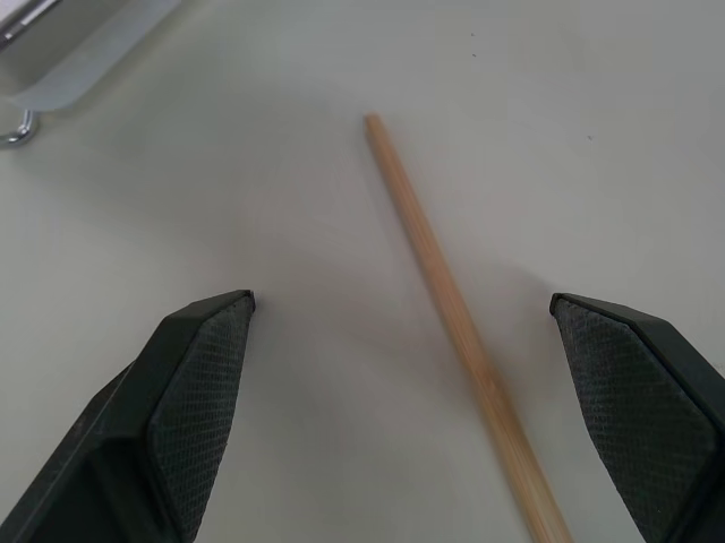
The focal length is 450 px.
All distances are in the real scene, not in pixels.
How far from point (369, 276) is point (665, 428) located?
2.49 inches

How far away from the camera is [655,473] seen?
0.065 meters

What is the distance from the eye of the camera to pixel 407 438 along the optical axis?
0.309 ft

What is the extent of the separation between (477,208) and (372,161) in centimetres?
2.9

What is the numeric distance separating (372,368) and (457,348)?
0.065 feet

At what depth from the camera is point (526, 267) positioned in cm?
10.6

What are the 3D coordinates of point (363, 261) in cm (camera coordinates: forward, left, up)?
(10.7, 0.0, 0.3)

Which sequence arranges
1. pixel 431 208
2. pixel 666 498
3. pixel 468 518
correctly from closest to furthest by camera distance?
1. pixel 666 498
2. pixel 468 518
3. pixel 431 208

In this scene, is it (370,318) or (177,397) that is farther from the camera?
(370,318)

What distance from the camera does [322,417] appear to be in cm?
9.5

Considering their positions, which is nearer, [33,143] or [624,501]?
[624,501]

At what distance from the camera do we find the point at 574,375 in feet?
0.299

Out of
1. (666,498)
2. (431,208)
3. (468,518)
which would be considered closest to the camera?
(666,498)

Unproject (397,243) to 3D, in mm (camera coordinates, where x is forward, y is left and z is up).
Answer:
(108, -8, 7)

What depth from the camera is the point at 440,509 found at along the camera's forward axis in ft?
0.298

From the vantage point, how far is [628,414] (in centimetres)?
7.2

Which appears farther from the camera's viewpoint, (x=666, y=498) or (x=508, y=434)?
(x=508, y=434)

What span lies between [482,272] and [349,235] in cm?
3.3

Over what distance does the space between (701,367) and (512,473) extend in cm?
4.3

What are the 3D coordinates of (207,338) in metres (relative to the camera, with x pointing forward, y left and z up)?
(0.075, 0.026, -0.011)

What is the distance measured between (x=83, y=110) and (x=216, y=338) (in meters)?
0.082

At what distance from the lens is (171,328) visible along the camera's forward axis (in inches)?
2.93

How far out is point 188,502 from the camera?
2.59 inches
